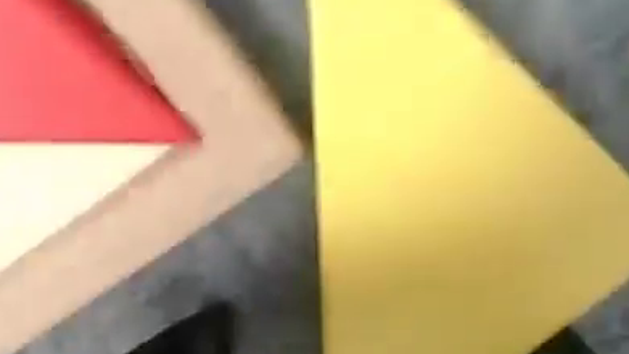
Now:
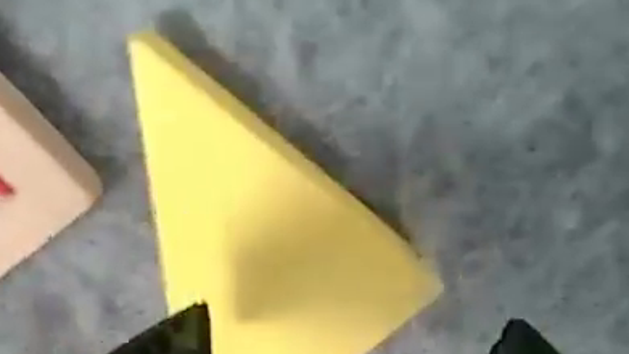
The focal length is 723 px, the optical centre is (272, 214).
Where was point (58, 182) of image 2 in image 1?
[260, 128]
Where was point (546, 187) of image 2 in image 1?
out of view
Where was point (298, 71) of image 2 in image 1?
out of view
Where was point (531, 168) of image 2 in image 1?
out of view
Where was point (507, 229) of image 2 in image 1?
out of view
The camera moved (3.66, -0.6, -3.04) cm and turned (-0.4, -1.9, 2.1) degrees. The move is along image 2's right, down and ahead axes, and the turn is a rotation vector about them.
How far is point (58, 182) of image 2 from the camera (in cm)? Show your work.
In image 1: (260, 128)
Lens distortion: small
Without the rotation = (260, 128) rotated by (0.4, 1.9, -2.1) degrees = (281, 123)
Parallax in x = 281 - 58 = 223 px
Pixels from centre = 281 - 272 = 9 px
Depth = (focal length × move right - pixels from centre × move ahead) / parallax = (723 × 3.66 - 9 × (-3.04)) / 223 = (2646.18 - (-27.36)) / 223 = 2673.54 / 223 = 12.0 cm
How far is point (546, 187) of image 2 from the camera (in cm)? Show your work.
In image 1: out of view, so can't triangulate
Depth ≈ 12.8 cm
